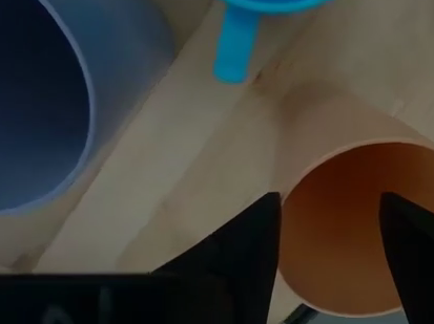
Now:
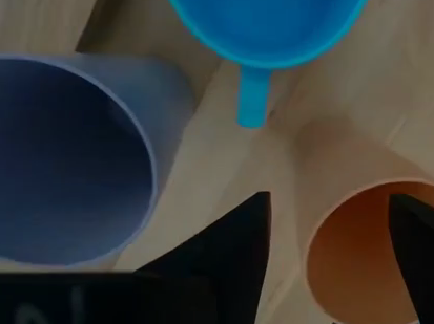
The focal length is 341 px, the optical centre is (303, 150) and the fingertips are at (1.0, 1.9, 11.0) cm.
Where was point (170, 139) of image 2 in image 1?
[133, 85]
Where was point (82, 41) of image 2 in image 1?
out of view
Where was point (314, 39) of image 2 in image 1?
out of view
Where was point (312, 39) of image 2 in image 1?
out of view
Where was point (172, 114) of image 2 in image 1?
[142, 60]
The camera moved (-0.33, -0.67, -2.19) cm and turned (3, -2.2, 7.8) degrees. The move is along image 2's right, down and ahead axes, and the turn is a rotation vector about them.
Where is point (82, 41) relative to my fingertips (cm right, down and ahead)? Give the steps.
Match in image 1: out of view, so can't triangulate
Depth ~ 19.5 cm
Right of the camera ~ -12.8 cm
Down from the camera ~ -6.3 cm
Offset = (right, down, depth) - fingertips = (-12.8, -6.3, 19.5) - (1.0, 1.9, 11.0) = (-13.8, -8.2, 8.5) cm
Would closing now pinch that exact spot? no
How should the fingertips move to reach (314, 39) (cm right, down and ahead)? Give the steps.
Match in image 1: out of view, so can't triangulate
Depth ~ 17.3 cm
Right of the camera = (x - centre x) * depth / focal length = (314 - 303) * 17.3 / 341 = 0.6 cm
Down from the camera = (y - centre y) * depth / focal length = (39 - 150) * 17.3 / 341 = -5.6 cm
Offset = (right, down, depth) - fingertips = (0.6, -5.6, 17.3) - (1.0, 1.9, 11.0) = (-0.4, -7.5, 6.3) cm
Would closing now pinch that exact spot? no
